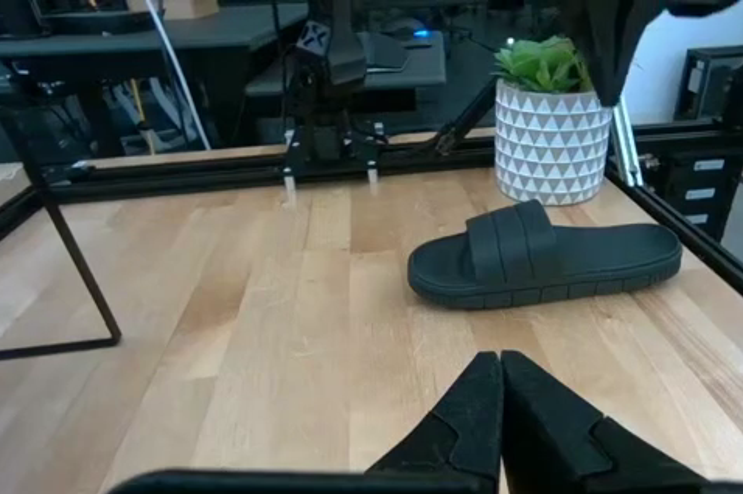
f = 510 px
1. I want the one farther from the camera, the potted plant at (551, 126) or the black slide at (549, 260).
The potted plant.
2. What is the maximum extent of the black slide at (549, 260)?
0.24 metres.
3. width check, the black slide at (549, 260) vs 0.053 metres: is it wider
Yes.
